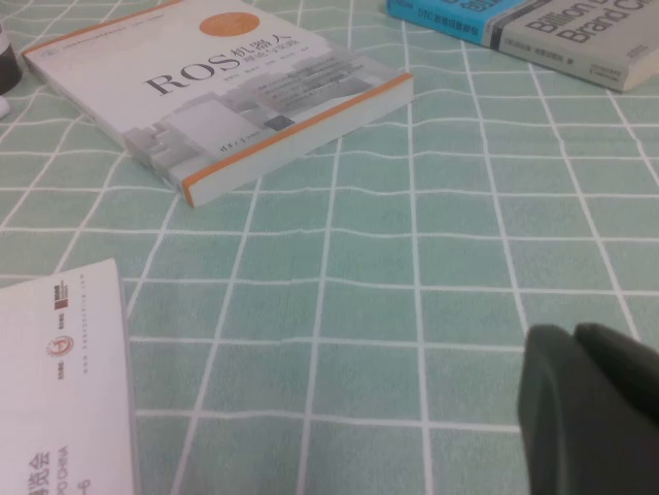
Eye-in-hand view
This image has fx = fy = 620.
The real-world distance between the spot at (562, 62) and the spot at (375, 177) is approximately 182 millimeters.
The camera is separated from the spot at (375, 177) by 366 millimeters.
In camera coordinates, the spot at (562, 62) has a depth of 443 millimeters.
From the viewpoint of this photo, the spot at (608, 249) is 310 millimeters away.
